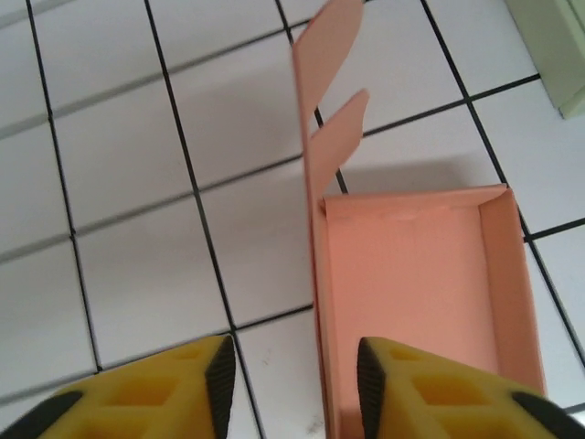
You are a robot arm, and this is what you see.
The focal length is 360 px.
Taking pixel (412, 401) as the closer one, how much farther is pixel (255, 237)? Reply in plain English. -> With pixel (412, 401) set to zero depth, pixel (255, 237) sits at 188 mm.
Is the separation between pixel (250, 279) and the camera under 100 mm? True or false? -> false
Based on this photo, what's the distance between pixel (250, 279) and pixel (255, 237)? Reply in plain English. -> The estimated distance from pixel (255, 237) to pixel (250, 279) is 29 mm.
What depth does the camera see pixel (350, 91) at? Reply in plain English. -> Pixel (350, 91) sits 257 mm from the camera.
Give the depth of pixel (173, 152) relative to the camera. Reply in plain English. -> By my estimate, pixel (173, 152) is 267 mm from the camera.
If I'm looking through this camera, how far away is pixel (178, 95)? Reply in plain English. -> Pixel (178, 95) lies at roughly 274 mm from the camera.
